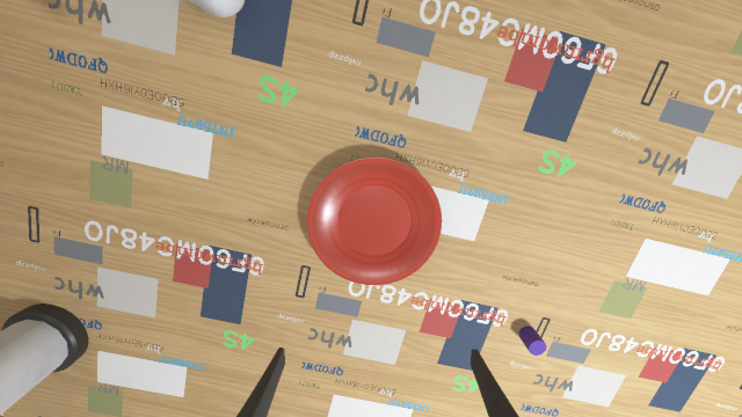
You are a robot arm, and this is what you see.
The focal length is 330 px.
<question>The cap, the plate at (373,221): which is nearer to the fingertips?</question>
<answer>the plate</answer>
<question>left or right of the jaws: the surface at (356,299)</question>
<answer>left</answer>
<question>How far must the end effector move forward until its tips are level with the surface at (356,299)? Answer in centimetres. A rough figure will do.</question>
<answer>23 centimetres</answer>
